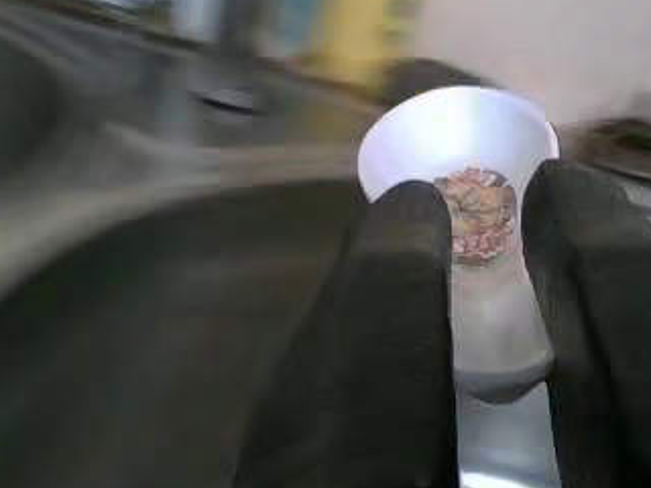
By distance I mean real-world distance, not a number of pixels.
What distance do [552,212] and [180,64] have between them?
37.4 cm

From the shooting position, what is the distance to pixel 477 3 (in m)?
0.443

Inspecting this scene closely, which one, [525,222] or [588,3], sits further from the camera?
[588,3]

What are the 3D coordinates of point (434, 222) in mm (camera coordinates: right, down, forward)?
(11, -2, 84)

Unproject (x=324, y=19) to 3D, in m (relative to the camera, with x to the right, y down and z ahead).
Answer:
(-0.001, -0.120, 0.433)

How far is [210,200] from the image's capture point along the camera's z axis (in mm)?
322

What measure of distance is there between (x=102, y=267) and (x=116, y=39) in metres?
0.208

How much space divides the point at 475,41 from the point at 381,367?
1.365ft

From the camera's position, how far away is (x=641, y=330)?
62 millimetres

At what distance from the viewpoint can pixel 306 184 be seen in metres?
0.344

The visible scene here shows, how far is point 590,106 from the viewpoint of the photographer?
1.458ft

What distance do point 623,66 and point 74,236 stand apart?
0.304 m

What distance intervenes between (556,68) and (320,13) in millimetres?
134

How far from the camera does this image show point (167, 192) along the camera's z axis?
12.22 inches

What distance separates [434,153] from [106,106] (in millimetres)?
258

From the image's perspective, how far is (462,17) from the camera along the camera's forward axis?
448mm

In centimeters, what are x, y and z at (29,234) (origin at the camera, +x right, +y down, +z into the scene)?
(-8.7, -0.4, 25.8)

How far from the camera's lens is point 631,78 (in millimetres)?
432

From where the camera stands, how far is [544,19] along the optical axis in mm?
435
